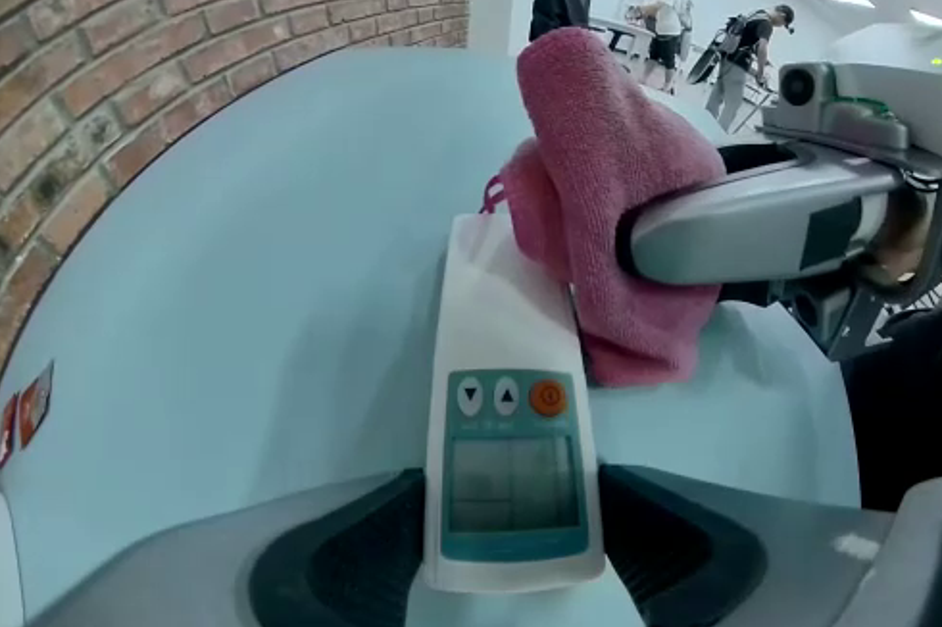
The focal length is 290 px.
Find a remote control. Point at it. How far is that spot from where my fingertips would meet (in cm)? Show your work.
Where the fingertips would meet: at (529, 463), depth ≈ 11.0 cm
Remote control: at (508, 424), depth ≈ 9.6 cm
Forward = object depth - fingertip depth = 9.6 - 11.0 = -1.4 cm
Right of the fingertips ≈ -0.8 cm
Down from the fingertips ≈ -2.1 cm
Total distance = √(forward² + right² + down²) = √((-1.4)² + (-0.8)² + (-2.1)²) = 2.6 cm
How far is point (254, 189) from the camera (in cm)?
17.2
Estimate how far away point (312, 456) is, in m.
0.097
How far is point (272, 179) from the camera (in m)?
0.179
